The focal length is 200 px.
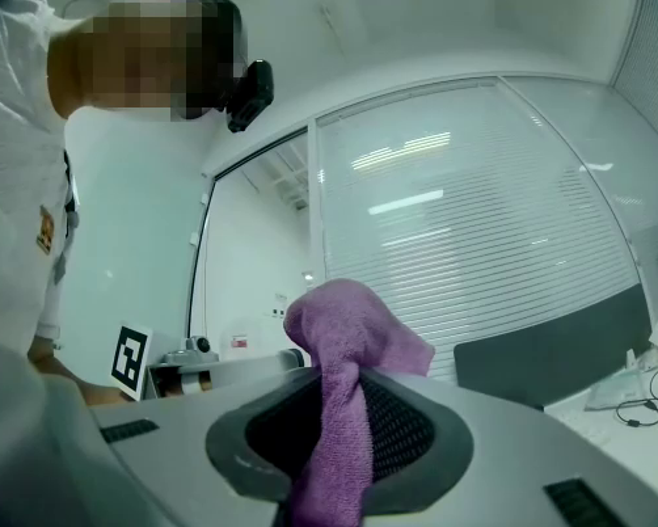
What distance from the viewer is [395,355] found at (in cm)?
11.4

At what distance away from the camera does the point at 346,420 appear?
0.276ft

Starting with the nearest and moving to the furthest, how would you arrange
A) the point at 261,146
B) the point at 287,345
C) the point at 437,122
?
the point at 437,122, the point at 261,146, the point at 287,345

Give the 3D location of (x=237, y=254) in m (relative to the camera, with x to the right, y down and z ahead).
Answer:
(-0.953, -0.091, 1.980)

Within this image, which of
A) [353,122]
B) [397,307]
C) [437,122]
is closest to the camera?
[397,307]

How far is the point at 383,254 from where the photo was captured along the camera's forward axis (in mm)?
713

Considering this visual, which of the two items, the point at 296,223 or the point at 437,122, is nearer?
the point at 437,122

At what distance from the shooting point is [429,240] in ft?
2.168

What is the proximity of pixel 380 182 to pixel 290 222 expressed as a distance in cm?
257.1

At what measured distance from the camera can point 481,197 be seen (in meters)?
0.624

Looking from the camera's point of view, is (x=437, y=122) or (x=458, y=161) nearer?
(x=458, y=161)

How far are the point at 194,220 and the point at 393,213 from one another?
1.318 metres

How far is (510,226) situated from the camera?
54.6 cm

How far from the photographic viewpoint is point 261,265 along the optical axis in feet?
7.535

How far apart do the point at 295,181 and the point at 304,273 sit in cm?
147.3

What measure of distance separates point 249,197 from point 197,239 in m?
1.335

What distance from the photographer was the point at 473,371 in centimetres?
42.3

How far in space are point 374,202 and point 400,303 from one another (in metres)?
0.435

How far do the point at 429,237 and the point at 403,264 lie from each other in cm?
13.9

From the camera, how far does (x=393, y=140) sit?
89.5cm

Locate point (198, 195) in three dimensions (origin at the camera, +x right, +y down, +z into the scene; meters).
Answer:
(-0.988, -0.512, 1.321)

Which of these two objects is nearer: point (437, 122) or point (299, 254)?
point (437, 122)

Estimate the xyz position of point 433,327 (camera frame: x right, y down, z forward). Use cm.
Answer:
(32.9, 20.2, 56.2)
